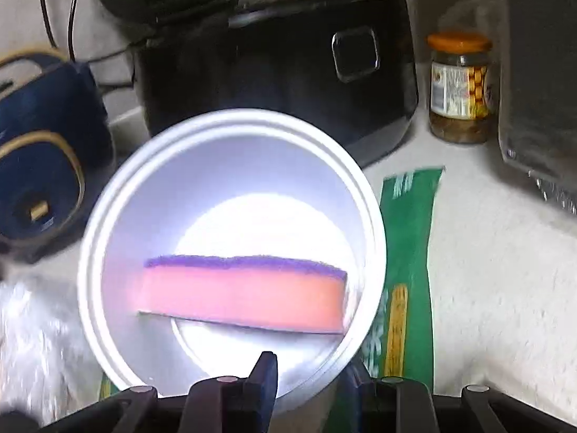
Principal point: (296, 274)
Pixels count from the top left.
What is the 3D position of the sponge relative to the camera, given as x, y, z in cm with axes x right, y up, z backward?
(-1.7, -0.9, -14.8)
